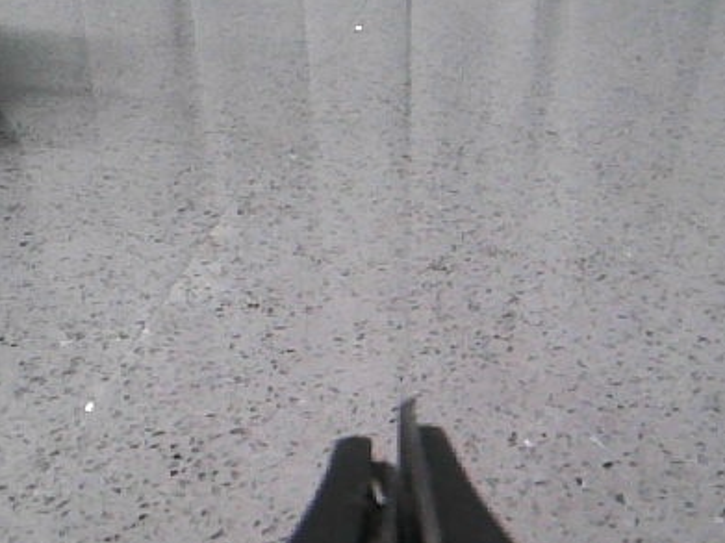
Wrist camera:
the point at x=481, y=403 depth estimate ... 24.5 cm.
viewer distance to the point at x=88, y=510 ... 21.3 cm.
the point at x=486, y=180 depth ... 36.9 cm.
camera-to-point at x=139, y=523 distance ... 21.0 cm.
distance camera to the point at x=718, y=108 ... 43.7 cm.
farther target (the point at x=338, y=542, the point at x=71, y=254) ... The point at x=71, y=254.
